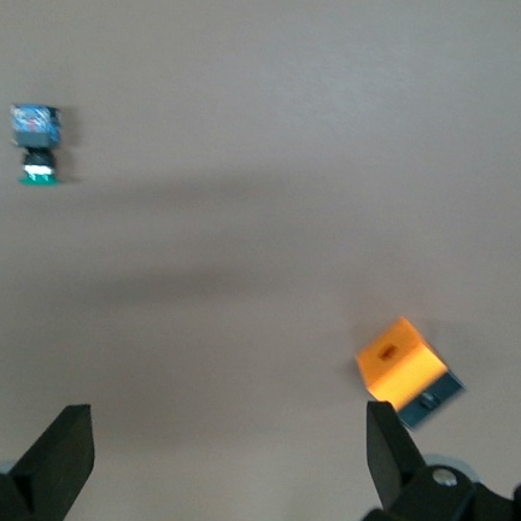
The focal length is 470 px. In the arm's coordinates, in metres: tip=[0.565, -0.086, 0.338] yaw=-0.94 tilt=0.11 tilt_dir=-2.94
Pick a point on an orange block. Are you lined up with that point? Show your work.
Orange block: at (398, 366)
Going straight down, the gripper lands at: (261, 228)
Offset right in the picture ~ 0.135 m
Offset up in the picture ~ -0.126 m
Picture right, in the arm's axes = (cos(yaw), sin(yaw)) = (cos(-0.94), sin(-0.94)) = (0.590, -0.808)
Picture up, in the arm's axes = (-sin(yaw), cos(yaw)) = (0.808, 0.590)
Move = offset right * picture right + offset up * picture up = 0.135 * (0.590, -0.808) + (-0.126) * (0.808, 0.590) = (-0.022, -0.183) m
Target = tip + move = (0.565, -0.086) + (-0.022, -0.183) = (0.543, -0.269) m
Length of the move = sqrt((-0.022)**2 + (-0.183)**2) = 0.184 m
Lined up (within 0.02 m)? 0.184 >= 0.02, so no
